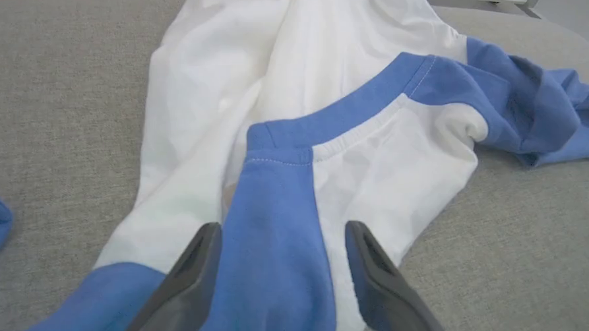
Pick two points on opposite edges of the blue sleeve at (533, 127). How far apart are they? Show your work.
Actual span ≈ 6.3 cm
Endpoints: (523, 161), (552, 70)
Span in pixels = √((552 − 523)² + (161 − 70)²) = 96 px
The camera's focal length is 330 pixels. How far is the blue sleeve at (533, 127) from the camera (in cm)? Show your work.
Depth = focal length × actual span ÷ span in pixels = 330 × 6.3 ÷ 96 = 21.7 cm
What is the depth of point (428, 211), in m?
0.184
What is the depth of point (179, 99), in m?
0.173
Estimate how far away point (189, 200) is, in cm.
14.5
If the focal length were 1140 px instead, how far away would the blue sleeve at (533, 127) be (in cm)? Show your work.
Depth = focal length × actual span ÷ span in pixels = 1140 × 6.3 ÷ 96 = 74.8 cm
